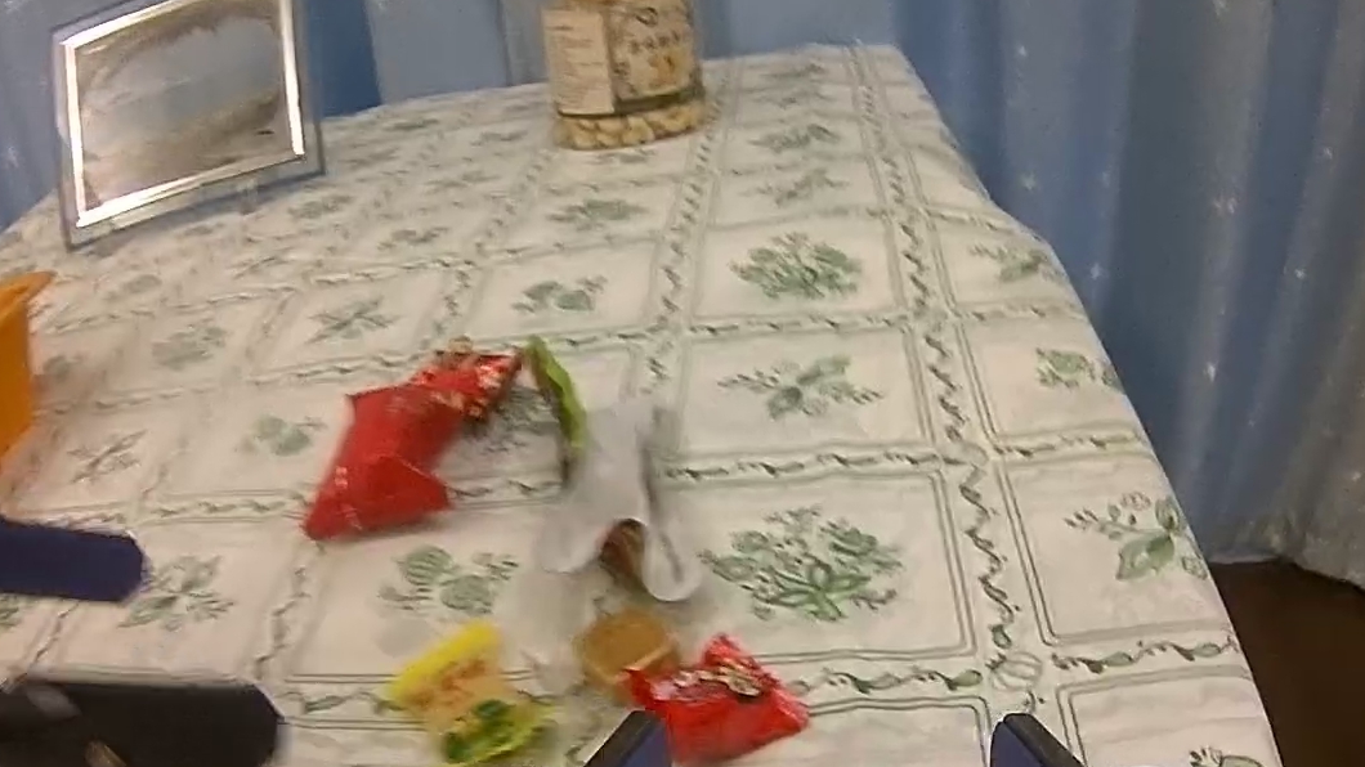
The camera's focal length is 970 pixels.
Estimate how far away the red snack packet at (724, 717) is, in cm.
21.8
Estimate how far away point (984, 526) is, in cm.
26.6
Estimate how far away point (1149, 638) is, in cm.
22.8
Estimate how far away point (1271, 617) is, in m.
1.25
